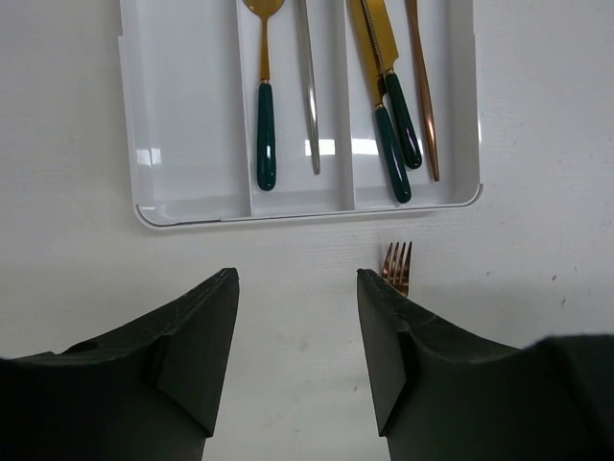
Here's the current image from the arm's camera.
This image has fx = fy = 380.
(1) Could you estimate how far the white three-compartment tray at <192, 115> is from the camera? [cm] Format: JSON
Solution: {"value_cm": 30.2}
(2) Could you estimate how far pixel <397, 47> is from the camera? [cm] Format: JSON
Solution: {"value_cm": 31.9}
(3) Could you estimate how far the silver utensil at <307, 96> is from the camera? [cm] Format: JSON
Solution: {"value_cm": 31.2}
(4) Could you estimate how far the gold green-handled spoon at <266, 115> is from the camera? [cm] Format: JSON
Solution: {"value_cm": 30.0}
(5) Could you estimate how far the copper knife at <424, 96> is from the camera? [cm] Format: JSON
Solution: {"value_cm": 32.0}
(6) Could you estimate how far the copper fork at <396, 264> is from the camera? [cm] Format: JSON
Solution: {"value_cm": 33.7}
